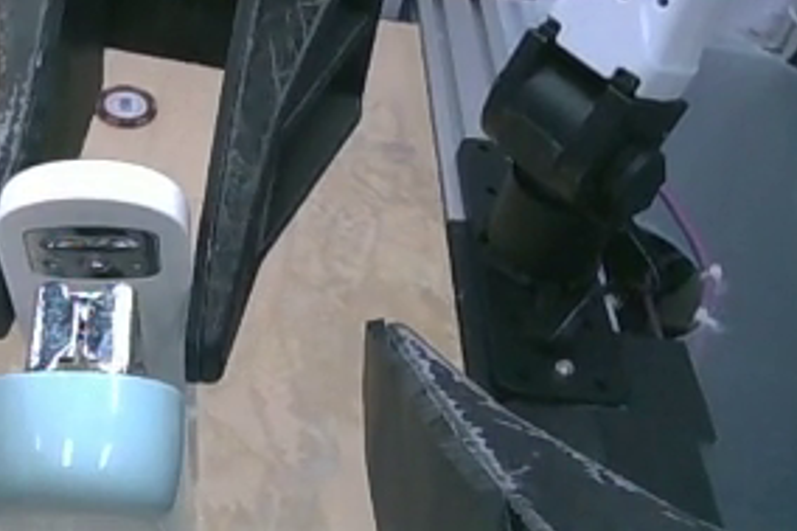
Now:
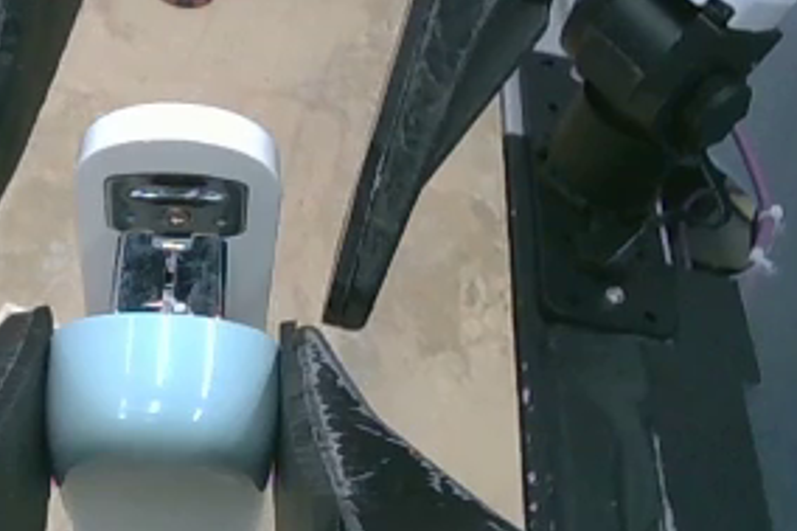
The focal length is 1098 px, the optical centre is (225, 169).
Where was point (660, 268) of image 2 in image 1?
[607, 336]
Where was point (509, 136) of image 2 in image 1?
[451, 222]
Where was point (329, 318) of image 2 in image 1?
moved
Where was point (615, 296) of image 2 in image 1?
[565, 368]
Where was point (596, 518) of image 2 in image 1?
out of view
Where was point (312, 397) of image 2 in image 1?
on the gripper
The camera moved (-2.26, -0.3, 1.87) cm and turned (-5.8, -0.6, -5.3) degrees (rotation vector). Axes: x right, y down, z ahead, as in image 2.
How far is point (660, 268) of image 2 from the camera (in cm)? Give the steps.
Match in image 1: (607, 336)
Lens distortion: small
Corrected for the turn = (607, 336) rotated by (5.8, 0.6, 5.3) degrees = (604, 259)
Disparity in x = 604 - 660 = -56 px
Pixels from centre = 604 - 225 = 379 px
Depth = (focal length * move right - pixels from centre * move ahead) / disparity = (1098 * (-2.26) - 379 * 1.87) / (-56) = (-2481.48 - 708.73) / (-56) = -3190.21 / (-56) = 57.0 cm
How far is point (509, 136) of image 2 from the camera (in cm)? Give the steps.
Match in image 1: (451, 222)
Lens distortion: small
Corrected for the turn = (451, 222) rotated by (5.8, 0.6, 5.3) degrees = (462, 132)
Disparity in x = 462 - 509 = -47 px
Pixels from centre = 462 - 225 = 237 px
Depth = (focal length * move right - pixels from centre * move ahead) / disparity = (1098 * (-2.26) - 237 * 1.87) / (-47) = (-2481.48 - 443.19) / (-47) = -2924.67 / (-47) = 62.2 cm
